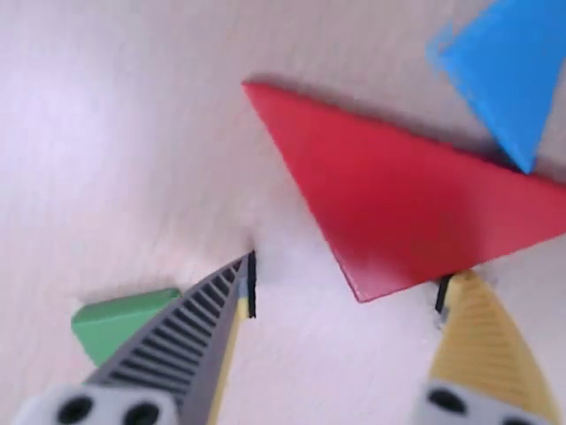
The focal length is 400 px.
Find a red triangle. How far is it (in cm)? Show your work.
Location: (409, 210)
Edges: (355, 296), (413, 134)
Apparent span = sqrt((413 - 355)^2 + (296 - 134)^2) = 172 px
Actual span ≈ 4.9 cm
Distance from the camera = focal length * actual span / apparent span = 400 * 4.9 / 172 = 11.4 cm
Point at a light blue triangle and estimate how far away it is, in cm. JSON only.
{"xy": [504, 61], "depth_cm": 9.2}
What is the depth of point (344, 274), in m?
0.119
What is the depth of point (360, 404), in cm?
14.0
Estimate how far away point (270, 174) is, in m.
0.114
